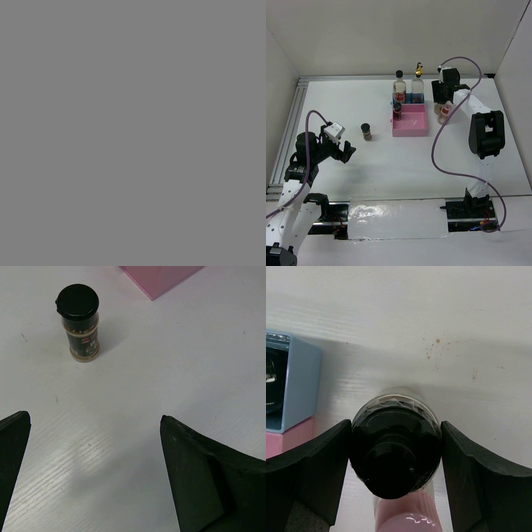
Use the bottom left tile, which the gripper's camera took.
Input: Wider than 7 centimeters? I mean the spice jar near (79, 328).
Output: No
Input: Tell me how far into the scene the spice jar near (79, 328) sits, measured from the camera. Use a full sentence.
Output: The spice jar near (79, 328) sits 24.1 centimeters from the camera.
